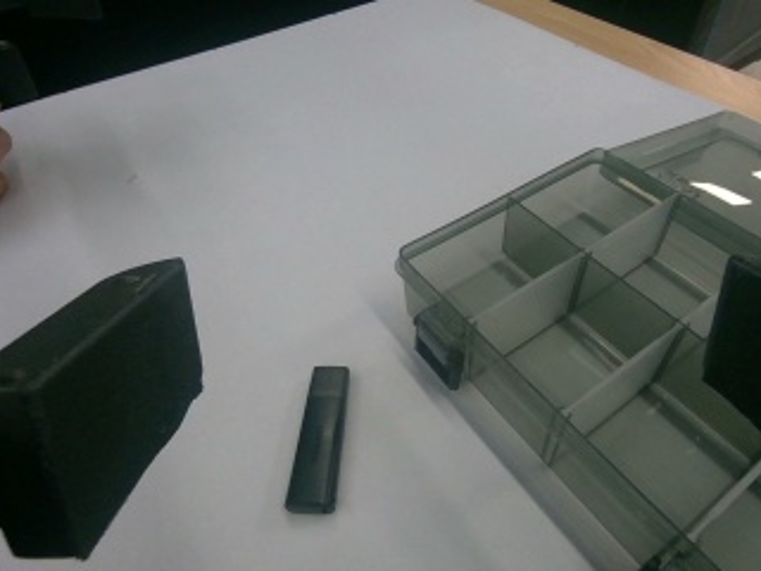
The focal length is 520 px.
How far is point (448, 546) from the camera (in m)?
0.182
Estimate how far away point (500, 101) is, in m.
0.384
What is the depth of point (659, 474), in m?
0.195
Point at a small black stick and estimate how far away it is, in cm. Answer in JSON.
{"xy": [317, 438], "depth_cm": 20.2}
